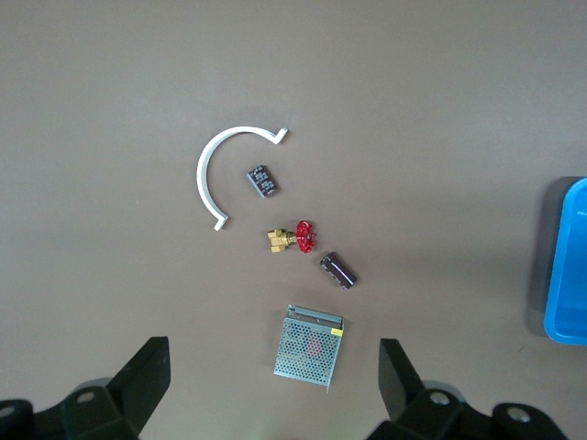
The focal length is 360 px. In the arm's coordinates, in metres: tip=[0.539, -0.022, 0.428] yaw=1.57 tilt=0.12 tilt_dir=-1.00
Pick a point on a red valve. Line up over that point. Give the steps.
Red valve: pixel (304, 234)
Where the gripper would land: (317, 221)
Error right in the picture ≈ -0.017 m
Error up in the picture ≈ -0.014 m
Picture right, in the arm's axes = (cos(yaw), sin(yaw)) = (cos(1.57), sin(1.57)) = (0.001, 1.000)
Picture up, in the arm's axes = (-sin(yaw), cos(yaw)) = (-1.000, 0.001)
Move = error right × picture right + error up × picture up = -0.017 × (0.001, 1.000) + (-0.014) × (-1.000, 0.001) = (0.014, -0.017) m
New position = tip + move = (0.539, -0.022) + (0.014, -0.017) = (0.553, -0.039) m
Distance to move = √(0.014² + (-0.017)²) = 0.022 m
Lined up already (within 0.02 m)? 0.022 ≥ 0.02, so no
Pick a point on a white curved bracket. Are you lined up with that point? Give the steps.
White curved bracket: pixel (276, 137)
Where the gripper would land: (317, 221)
Error right in the picture ≈ -0.059 m
Error up in the picture ≈ 0.134 m
Picture right, in the arm's axes = (cos(yaw), sin(yaw)) = (cos(1.57), sin(1.57)) = (0.001, 1.000)
Picture up, in the arm's axes = (-sin(yaw), cos(yaw)) = (-1.000, 0.001)
Move = error right × picture right + error up × picture up = -0.059 × (0.001, 1.000) + 0.134 × (-1.000, 0.001) = (-0.134, -0.059) m
New position = tip + move = (0.539, -0.022) + (-0.134, -0.059) = (0.405, -0.081) m
Distance to move = √((-0.134)² + (-0.059)²) = 0.146 m
Lined up (within 0.02 m)? 0.146 ≥ 0.02, so no
